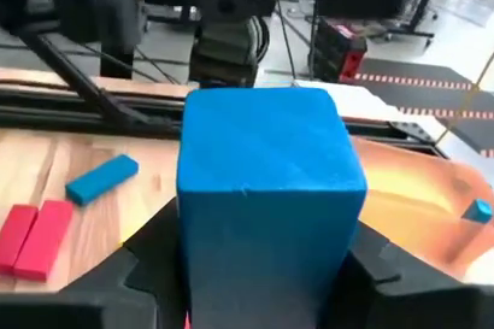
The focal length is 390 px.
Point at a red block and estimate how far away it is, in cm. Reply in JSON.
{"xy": [36, 259], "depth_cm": 35.0}
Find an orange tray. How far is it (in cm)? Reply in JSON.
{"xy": [424, 187], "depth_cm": 53.0}
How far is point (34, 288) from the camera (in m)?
0.342
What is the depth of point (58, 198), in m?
0.438
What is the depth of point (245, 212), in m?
0.063
